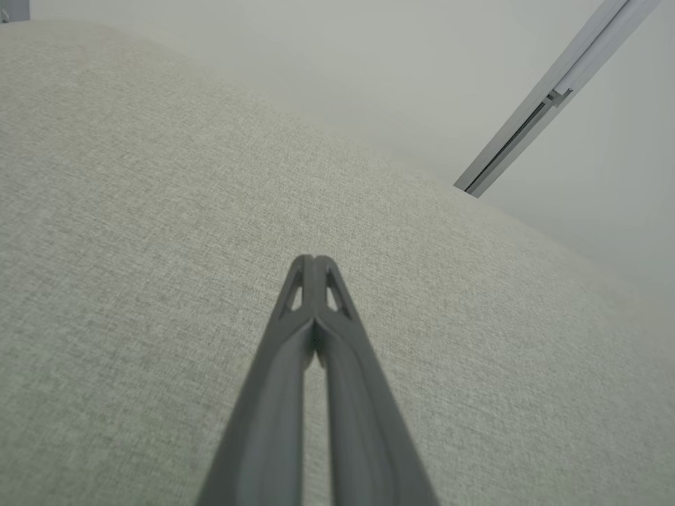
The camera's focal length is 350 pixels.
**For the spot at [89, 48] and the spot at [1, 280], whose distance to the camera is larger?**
spot at [89, 48]

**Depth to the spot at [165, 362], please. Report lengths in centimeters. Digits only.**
13.6

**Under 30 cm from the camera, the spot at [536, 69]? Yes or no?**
No.

